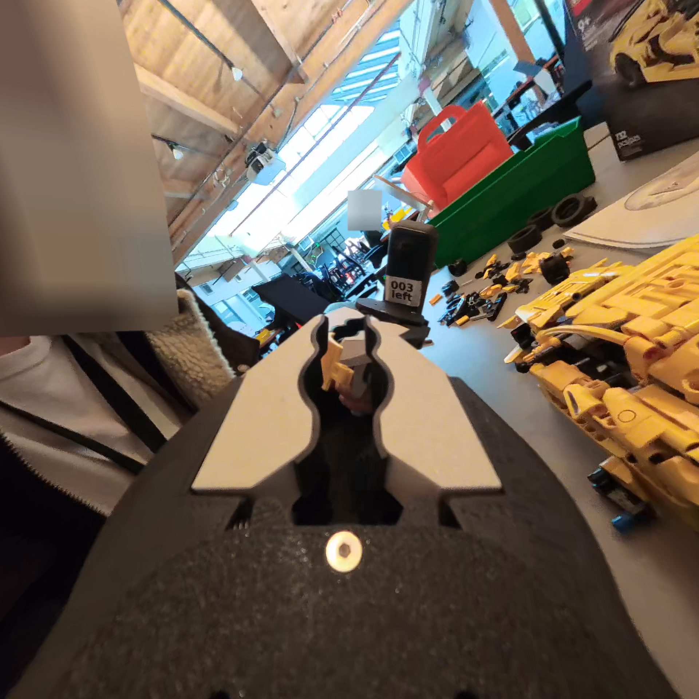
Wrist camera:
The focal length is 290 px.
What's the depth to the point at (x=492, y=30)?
183.7 inches.
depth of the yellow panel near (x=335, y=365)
5.9 inches.
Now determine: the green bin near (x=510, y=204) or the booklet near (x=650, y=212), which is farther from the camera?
The green bin.
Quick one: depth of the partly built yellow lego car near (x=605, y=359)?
6.8 inches.
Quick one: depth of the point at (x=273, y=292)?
52.4 inches.
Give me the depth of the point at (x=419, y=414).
3.2 inches.
